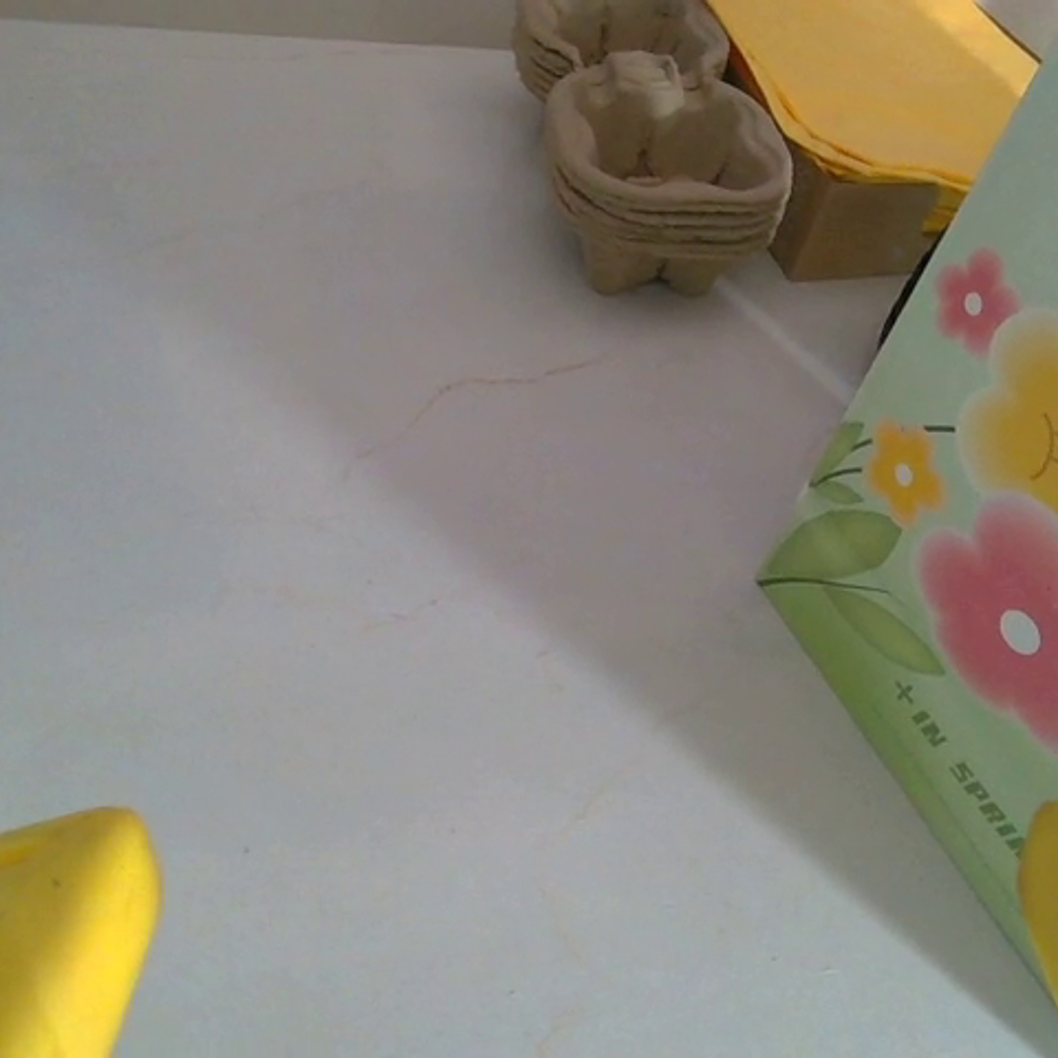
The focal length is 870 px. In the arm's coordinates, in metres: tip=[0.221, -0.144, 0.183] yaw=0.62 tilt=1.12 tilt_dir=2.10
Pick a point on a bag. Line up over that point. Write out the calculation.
Bag: at (1056, 508)
Going straight down, the gripper lands at: (467, 1050)
Offset right in the picture: about 0.118 m
Offset up in the picture: about 0.094 m
Picture right, in the arm's axes = (cos(yaw), sin(yaw)) = (cos(0.62), sin(0.62)) = (0.814, 0.581)
Picture up, in the arm's axes = (-sin(yaw), cos(yaw)) = (-0.581, 0.814)
Move = offset right * picture right + offset up * picture up = 0.118 * (0.814, 0.581) + 0.094 * (-0.581, 0.814) = (0.041, 0.145) m
Target = tip + move = (0.221, -0.144) + (0.041, 0.145) = (0.262, 0.001) m
Length of the move = sqrt(0.041^2 + 0.145^2) = 0.151 m
Lined up to begin with (within 0.02 m)? 0.151 >= 0.02, so no
